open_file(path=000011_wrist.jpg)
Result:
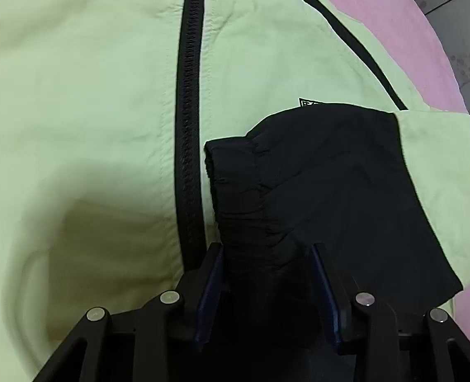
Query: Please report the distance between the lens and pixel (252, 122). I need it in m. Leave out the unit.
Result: 0.154
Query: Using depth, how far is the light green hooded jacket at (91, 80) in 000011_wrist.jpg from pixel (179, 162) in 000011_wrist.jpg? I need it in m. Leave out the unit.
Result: 0.066
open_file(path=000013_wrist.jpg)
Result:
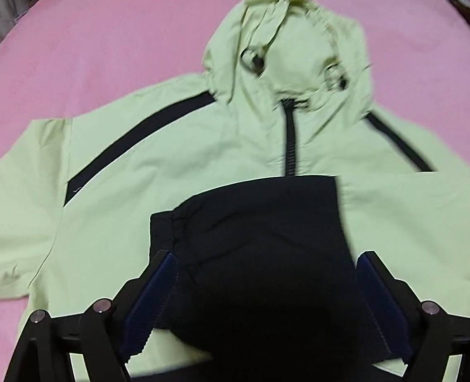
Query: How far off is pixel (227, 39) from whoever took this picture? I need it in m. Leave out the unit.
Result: 0.323
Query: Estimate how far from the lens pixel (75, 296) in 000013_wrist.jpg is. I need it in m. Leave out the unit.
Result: 0.222
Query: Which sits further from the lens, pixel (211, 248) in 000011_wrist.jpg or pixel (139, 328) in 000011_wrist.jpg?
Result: pixel (211, 248) in 000011_wrist.jpg
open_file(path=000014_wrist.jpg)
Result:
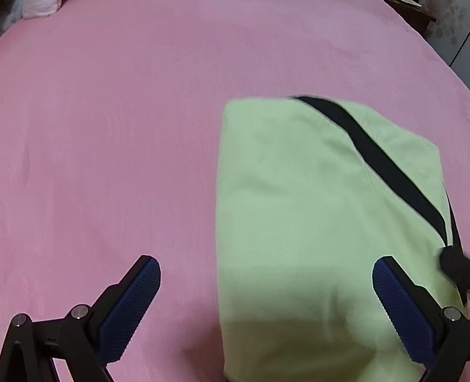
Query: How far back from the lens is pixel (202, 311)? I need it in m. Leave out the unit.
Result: 0.208
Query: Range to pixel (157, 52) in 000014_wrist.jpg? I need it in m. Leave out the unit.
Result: 0.415
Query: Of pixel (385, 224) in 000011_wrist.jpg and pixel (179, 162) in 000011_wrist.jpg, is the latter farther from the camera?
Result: No.
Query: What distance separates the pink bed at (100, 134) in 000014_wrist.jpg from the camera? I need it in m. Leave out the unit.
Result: 0.310
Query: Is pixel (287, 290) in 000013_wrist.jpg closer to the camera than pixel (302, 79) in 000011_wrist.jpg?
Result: No.
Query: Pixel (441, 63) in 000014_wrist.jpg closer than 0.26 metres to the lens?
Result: No.
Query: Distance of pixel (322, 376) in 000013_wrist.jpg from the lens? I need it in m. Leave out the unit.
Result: 0.175
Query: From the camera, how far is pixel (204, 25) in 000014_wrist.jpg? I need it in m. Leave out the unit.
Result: 0.472
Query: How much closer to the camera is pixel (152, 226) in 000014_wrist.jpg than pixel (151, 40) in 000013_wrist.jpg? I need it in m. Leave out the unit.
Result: 0.163
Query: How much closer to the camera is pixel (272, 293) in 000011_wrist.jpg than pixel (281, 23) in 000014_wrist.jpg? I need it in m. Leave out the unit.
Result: 0.366
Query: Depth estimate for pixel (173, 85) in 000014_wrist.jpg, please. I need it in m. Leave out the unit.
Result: 0.361
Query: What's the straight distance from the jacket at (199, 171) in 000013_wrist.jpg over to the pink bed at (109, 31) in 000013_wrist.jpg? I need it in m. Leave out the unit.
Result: 0.464
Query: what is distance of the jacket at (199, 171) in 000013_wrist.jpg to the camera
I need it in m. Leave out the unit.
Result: 0.279
